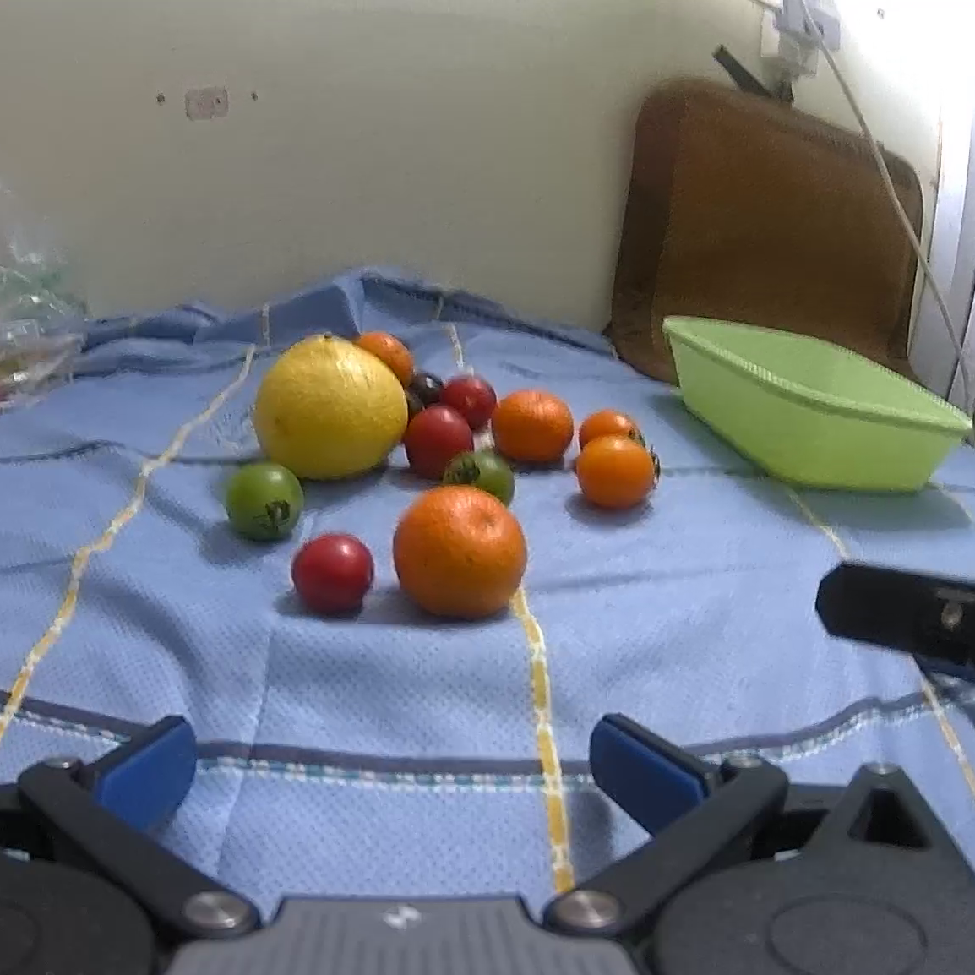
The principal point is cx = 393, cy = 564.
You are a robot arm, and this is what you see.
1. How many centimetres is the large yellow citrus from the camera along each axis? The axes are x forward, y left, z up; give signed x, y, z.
(24.6, 2.8, 6.7)
